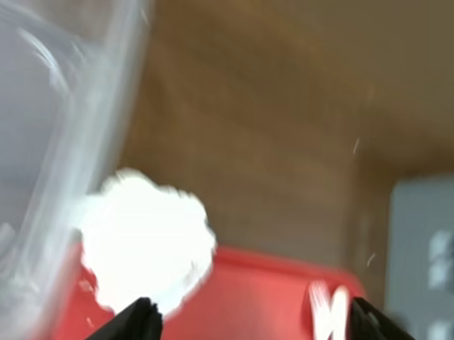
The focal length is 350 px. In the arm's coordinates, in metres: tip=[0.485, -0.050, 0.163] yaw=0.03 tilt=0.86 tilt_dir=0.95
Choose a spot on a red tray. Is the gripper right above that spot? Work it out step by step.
Red tray: at (238, 335)
Going straight down, the gripper lands at: (109, 280)
Error right in the picture ≈ 0.107 m
Error up in the picture ≈ -0.046 m
Picture right, in the arm's axes = (cos(yaw), sin(yaw)) = (cos(0.03), sin(0.03)) = (1.000, 0.030)
Picture up, in the arm's axes = (-sin(yaw), cos(yaw)) = (-0.030, 1.000)
Move = error right * picture right + error up * picture up = 0.107 * (1.000, 0.030) + (-0.046) * (-0.030, 1.000) = (0.108, -0.043) m
New position = tip + move = (0.485, -0.050) + (0.108, -0.043) = (0.593, -0.093) m
Distance to move = sqrt(0.108^2 + (-0.043)^2) = 0.116 m
Lined up (within 0.02 m)? 0.116 >= 0.02, so no
